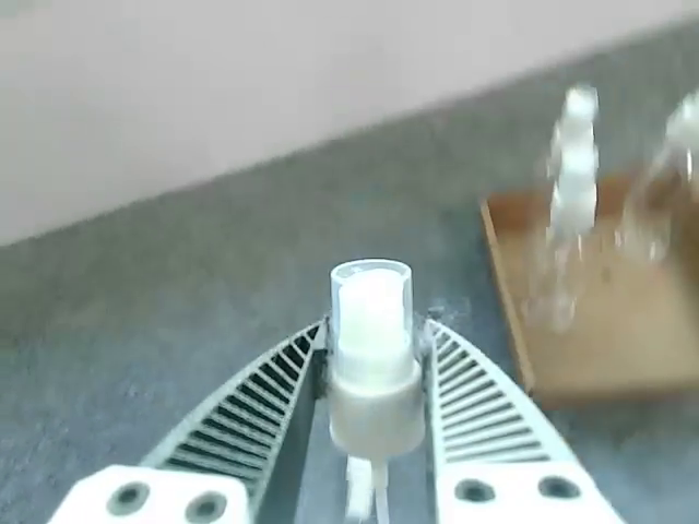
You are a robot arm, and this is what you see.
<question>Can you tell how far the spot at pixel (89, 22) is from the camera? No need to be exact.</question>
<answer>390 mm</answer>
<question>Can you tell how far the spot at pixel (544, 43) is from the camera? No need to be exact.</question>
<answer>487 mm</answer>
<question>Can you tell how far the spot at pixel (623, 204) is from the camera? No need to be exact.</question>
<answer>392 mm</answer>
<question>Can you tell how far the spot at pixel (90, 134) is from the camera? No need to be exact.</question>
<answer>466 mm</answer>
